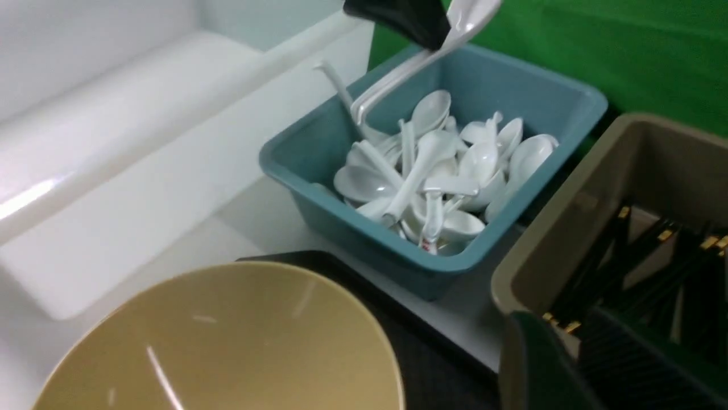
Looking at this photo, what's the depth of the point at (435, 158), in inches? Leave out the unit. 18.0
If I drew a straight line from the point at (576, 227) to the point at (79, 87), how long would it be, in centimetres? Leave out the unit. 64.5
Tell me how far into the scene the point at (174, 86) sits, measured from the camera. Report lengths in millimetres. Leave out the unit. 680
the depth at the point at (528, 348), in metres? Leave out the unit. 0.098
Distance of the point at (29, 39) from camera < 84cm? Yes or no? yes
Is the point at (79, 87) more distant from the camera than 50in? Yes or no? no
